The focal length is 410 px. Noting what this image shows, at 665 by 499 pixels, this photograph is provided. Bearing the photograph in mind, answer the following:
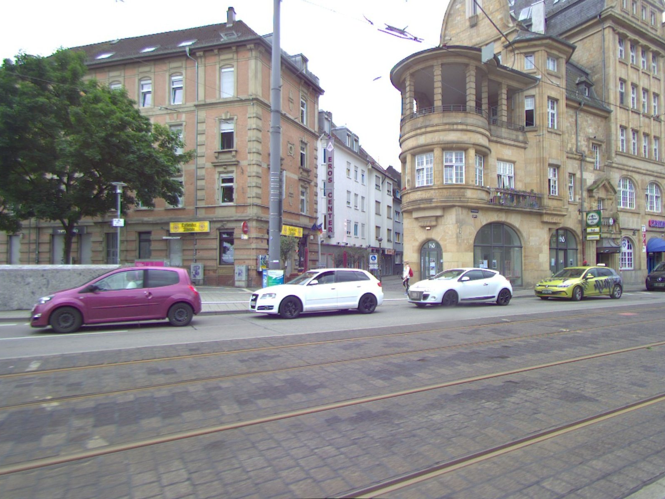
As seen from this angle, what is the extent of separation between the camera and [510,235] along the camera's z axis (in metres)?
24.7

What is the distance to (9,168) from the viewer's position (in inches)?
909

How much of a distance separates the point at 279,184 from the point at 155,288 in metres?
6.89

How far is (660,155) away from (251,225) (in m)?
33.9

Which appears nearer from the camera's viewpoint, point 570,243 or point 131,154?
point 131,154

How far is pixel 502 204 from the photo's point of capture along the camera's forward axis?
22.8 meters

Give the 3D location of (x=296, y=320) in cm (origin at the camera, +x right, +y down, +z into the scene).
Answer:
(-87, 169, 1010)

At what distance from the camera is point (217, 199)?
91.7 ft

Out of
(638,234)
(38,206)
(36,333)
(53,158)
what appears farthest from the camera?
(638,234)

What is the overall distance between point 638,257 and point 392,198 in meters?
29.5

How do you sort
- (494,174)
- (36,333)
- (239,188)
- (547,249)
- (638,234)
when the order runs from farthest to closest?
(638,234), (547,249), (239,188), (494,174), (36,333)

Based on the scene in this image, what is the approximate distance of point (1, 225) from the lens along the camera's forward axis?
2721 centimetres

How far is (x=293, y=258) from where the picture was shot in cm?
3160

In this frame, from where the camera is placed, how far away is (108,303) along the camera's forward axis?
951 centimetres

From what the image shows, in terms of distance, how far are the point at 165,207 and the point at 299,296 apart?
20.8 meters

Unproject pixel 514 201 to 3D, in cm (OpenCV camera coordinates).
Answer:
(1060, -267, 2354)

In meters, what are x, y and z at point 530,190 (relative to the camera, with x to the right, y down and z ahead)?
(11.65, -3.36, 23.81)

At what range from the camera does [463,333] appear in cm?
772

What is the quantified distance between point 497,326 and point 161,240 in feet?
84.7

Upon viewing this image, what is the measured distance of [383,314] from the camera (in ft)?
37.5

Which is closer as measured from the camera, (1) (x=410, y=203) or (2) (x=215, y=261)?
(1) (x=410, y=203)

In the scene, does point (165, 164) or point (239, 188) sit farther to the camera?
point (239, 188)

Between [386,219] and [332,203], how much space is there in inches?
624
